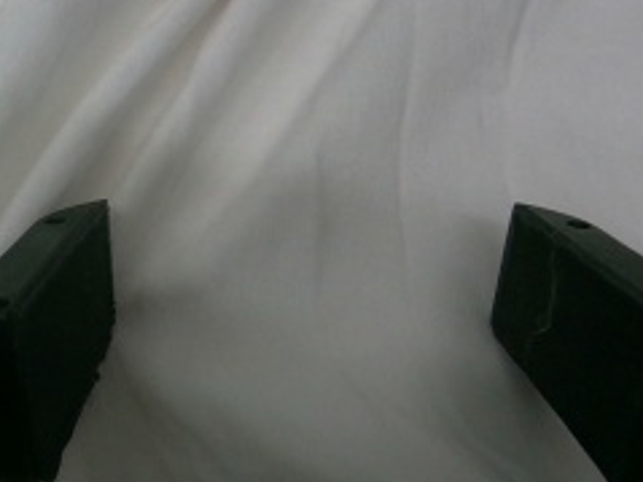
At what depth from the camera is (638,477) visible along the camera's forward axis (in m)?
0.079

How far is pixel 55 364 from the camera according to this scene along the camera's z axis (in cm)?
7.4

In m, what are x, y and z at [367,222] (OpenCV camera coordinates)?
(0.011, -0.005, 0.145)

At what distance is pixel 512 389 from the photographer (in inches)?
5.34

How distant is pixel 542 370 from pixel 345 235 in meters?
0.058

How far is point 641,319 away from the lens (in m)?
0.074

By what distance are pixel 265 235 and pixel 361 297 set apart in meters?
0.027

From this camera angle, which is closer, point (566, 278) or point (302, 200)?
point (566, 278)

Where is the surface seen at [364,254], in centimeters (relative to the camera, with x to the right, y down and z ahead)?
(1.0, 0.3, 14.3)

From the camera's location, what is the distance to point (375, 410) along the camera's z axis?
0.436 ft

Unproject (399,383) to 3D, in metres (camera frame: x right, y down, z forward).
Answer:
(0.017, 0.032, 0.136)

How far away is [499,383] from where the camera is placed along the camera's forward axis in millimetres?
136

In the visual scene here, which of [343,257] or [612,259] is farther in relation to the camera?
[343,257]

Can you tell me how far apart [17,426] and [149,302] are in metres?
0.062

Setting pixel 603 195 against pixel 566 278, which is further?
pixel 603 195

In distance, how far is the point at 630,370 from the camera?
76mm

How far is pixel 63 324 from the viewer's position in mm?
78

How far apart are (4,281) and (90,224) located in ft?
0.075

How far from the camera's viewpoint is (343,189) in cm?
14.5

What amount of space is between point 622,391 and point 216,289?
0.082m

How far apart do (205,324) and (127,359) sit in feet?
0.066
